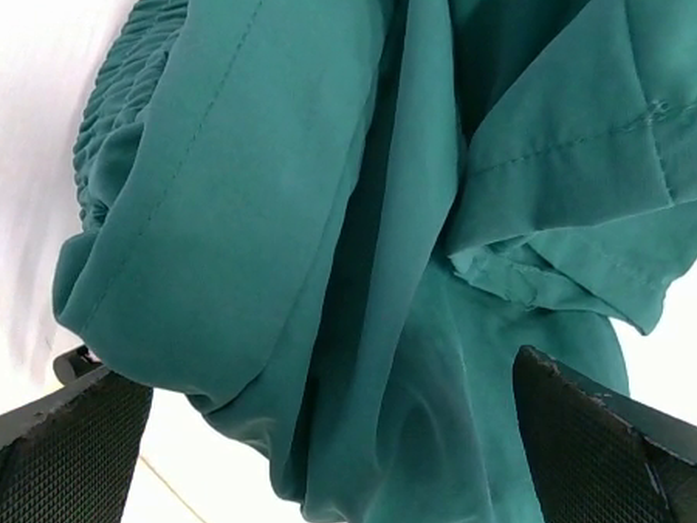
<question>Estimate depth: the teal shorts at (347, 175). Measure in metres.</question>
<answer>~0.134 m</answer>
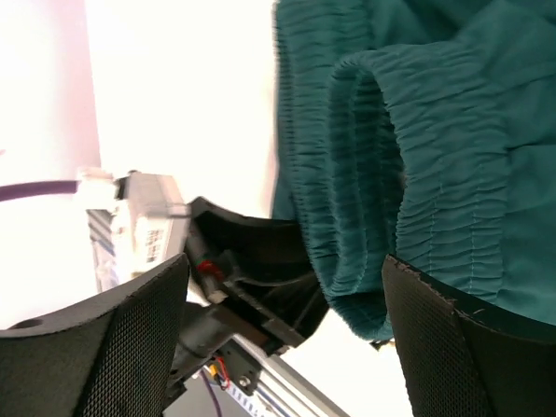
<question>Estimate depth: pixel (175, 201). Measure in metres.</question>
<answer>~0.183 m</answer>
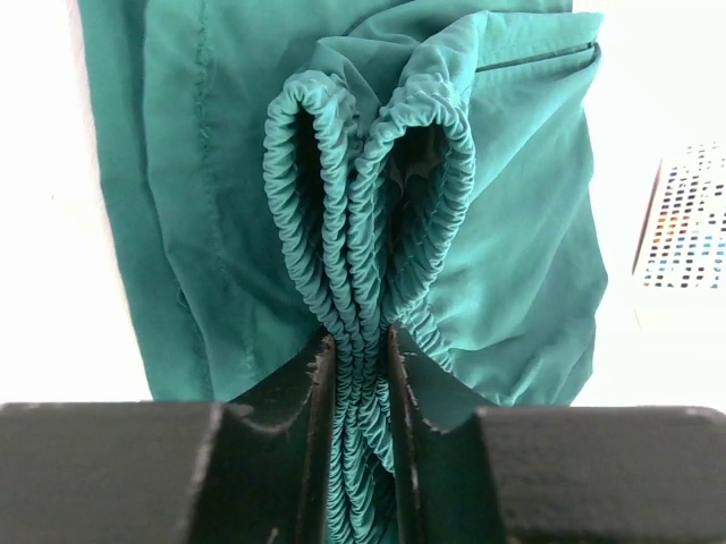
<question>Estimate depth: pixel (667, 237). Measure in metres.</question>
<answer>~0.540 m</answer>
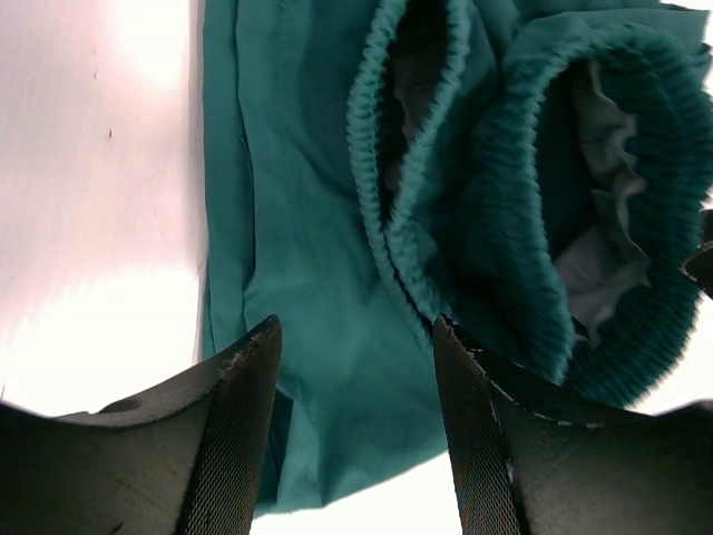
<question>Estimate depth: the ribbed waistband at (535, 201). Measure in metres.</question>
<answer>~0.180 m</answer>
